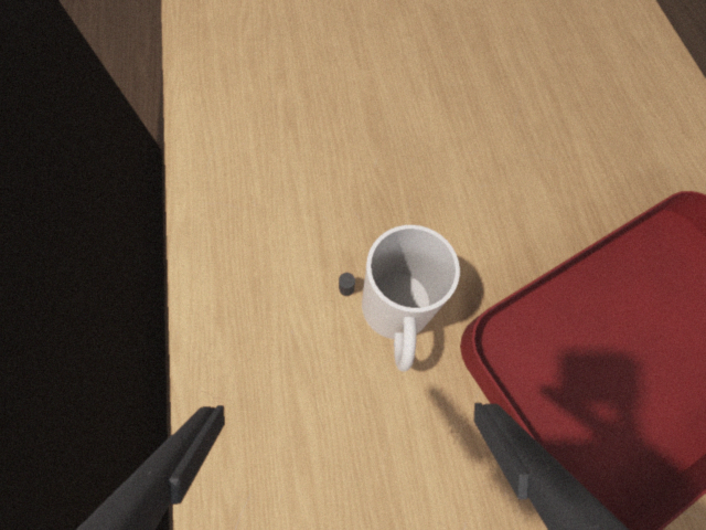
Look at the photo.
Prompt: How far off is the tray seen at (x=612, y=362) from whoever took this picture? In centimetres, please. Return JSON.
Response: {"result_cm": 38.8}

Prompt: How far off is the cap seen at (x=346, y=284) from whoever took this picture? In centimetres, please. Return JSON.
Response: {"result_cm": 38.5}

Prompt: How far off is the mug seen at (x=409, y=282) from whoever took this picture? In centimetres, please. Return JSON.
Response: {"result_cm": 41.2}

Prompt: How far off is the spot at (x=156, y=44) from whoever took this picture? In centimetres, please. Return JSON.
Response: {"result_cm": 146.8}

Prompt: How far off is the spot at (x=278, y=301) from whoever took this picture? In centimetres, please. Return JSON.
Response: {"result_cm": 40.7}

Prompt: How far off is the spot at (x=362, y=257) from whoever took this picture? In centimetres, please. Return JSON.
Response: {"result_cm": 42.5}

